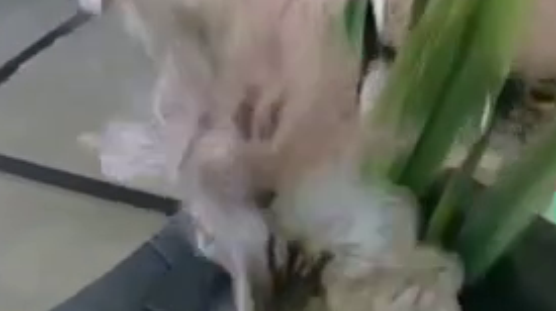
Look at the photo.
Which is the far one, pixel (23, 112) or pixel (69, 237)? Answer in JSON. -> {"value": "pixel (23, 112)"}
If I'm looking through this camera, how far away is pixel (233, 198) (centimeters)? Round it. Answer in JSON. -> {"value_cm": 7}
Give me the range from the camera to pixel (342, 281). In centimeters, please. Round it. Answer in JSON. -> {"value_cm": 7}
what is distance of pixel (49, 15) to the camera
In centimeters, please. Round it. Answer in JSON. -> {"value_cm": 275}
Out of pixel (215, 162) and pixel (11, 188), which is closer in? Answer in JSON. -> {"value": "pixel (215, 162)"}
